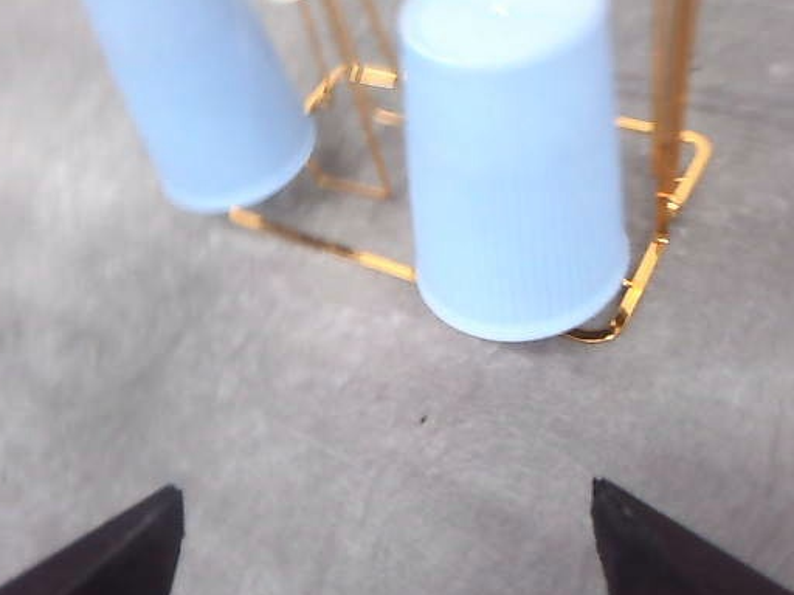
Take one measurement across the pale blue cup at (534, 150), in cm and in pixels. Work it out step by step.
Physical size ≈ 6.6 cm
Edges: (409, 161), (617, 144)
Size in the image = √((617 − 409)² + (161 − 144)²) = 209 px
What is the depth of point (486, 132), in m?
0.202
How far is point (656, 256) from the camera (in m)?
0.307
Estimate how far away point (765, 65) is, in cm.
35.4
